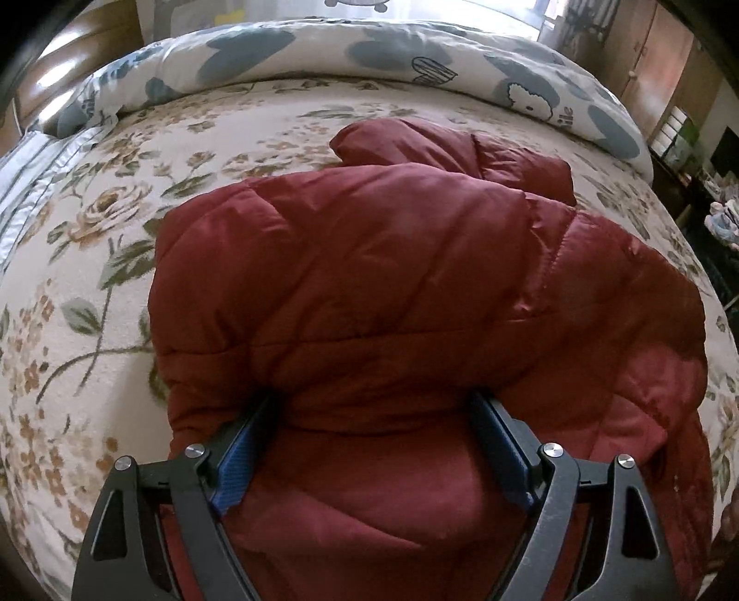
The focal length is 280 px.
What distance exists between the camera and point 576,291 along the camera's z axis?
9.9cm

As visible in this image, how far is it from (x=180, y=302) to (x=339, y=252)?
2.41 inches

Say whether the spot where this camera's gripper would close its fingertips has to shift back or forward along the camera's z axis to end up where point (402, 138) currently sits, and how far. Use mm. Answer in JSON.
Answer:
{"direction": "forward", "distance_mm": 66}

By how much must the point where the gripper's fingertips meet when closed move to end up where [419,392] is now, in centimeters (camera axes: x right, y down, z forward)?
(1.7, -0.6, -3.0)

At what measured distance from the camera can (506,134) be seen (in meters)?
0.41

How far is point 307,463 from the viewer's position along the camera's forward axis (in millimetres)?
91

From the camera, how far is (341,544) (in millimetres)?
67

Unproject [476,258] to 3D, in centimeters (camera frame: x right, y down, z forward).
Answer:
(3.5, -1.8, 9.3)

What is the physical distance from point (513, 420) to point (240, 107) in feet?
1.84

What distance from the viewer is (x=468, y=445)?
3.70 inches

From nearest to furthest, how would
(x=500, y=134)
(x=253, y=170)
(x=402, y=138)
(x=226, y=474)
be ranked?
(x=226, y=474), (x=402, y=138), (x=253, y=170), (x=500, y=134)

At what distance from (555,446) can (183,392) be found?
0.13 metres

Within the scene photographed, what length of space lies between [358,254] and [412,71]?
0.66 meters

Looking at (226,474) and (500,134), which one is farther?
(500,134)

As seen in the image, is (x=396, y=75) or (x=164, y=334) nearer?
(x=164, y=334)

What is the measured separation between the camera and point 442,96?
0.48 m

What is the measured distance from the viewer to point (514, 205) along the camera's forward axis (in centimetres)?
10.2

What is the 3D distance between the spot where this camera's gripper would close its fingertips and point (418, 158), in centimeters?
16.3

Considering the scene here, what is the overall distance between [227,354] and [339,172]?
79mm

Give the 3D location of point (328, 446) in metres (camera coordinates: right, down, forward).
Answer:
(-0.017, 0.049, 0.096)

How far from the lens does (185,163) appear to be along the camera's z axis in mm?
270

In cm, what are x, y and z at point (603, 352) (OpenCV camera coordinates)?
(10.8, 1.9, 10.3)

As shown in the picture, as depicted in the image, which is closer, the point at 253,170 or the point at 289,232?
the point at 289,232

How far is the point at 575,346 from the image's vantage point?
0.341ft

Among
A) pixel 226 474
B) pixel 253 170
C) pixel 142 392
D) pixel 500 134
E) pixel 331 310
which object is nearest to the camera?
pixel 226 474

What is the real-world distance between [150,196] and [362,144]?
0.810 feet

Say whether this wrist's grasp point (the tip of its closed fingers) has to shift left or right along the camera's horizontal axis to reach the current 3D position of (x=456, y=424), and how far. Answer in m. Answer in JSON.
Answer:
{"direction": "right", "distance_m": 0.032}
